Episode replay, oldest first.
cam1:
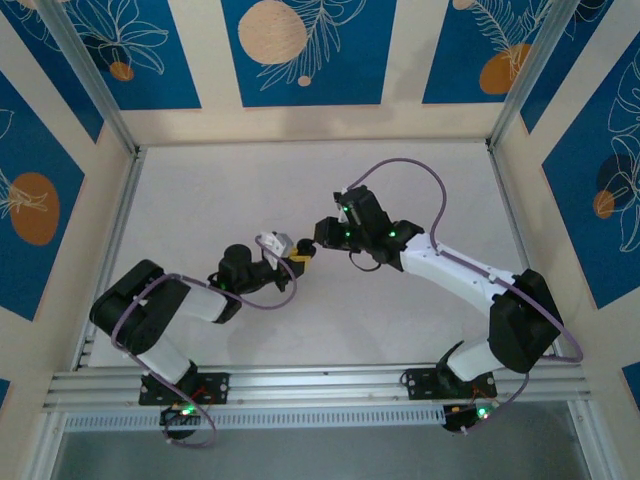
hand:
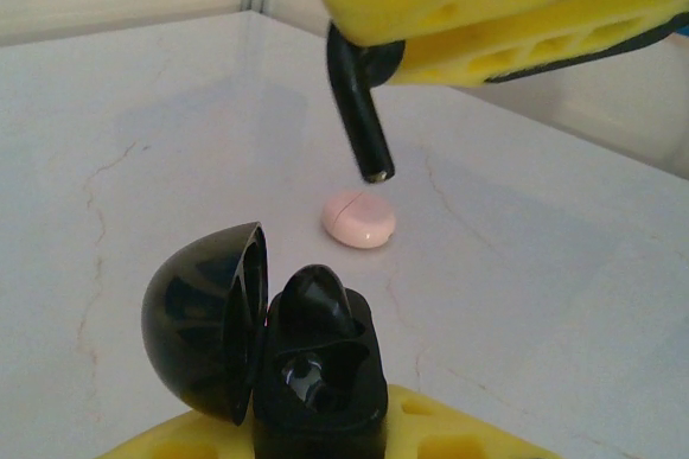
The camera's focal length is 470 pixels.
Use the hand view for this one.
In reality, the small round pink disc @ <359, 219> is 49 millimeters wide.
